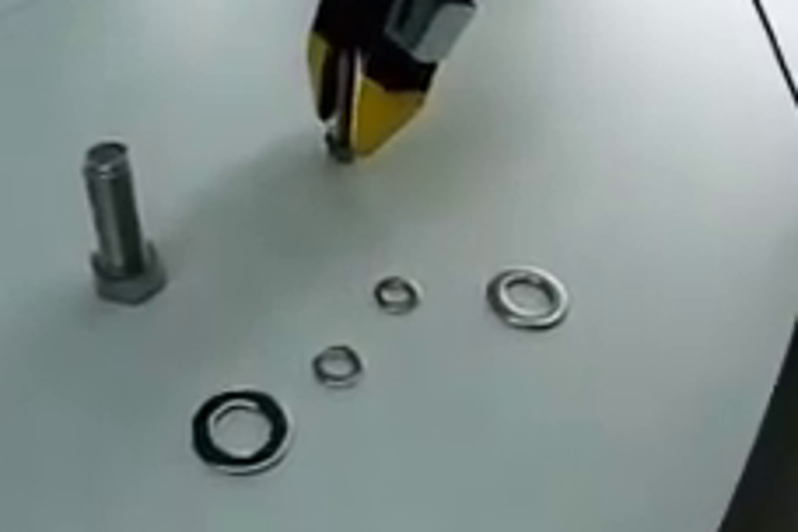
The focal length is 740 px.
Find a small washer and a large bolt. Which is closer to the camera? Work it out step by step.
Small washer: pixel (253, 400), depth ≈ 26.4 cm
Large bolt: pixel (127, 271), depth ≈ 29.3 cm
Depths: 26.4 < 29.3
Answer: small washer
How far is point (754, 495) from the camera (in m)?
0.244
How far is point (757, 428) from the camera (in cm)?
25.8
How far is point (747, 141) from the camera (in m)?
0.421
